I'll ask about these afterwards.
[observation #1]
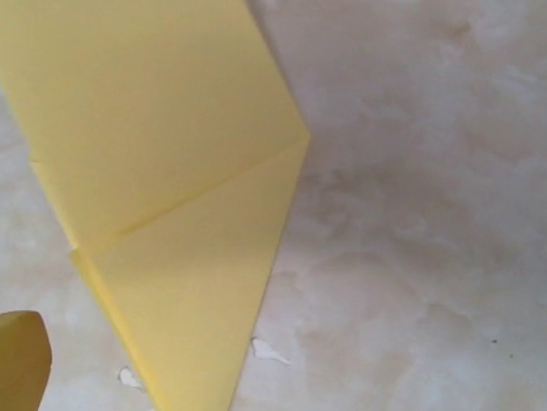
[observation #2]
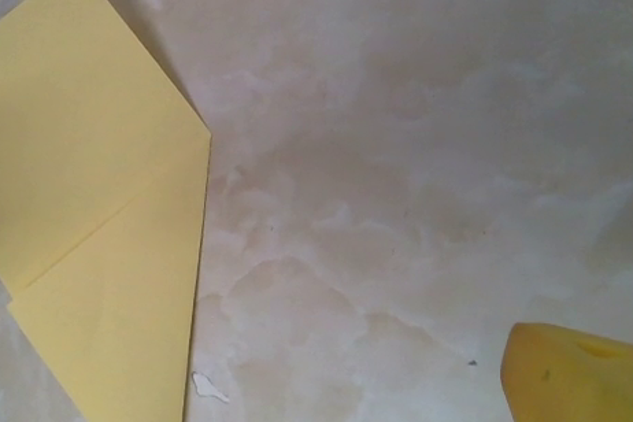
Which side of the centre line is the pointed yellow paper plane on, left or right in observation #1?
left
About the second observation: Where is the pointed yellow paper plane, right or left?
left
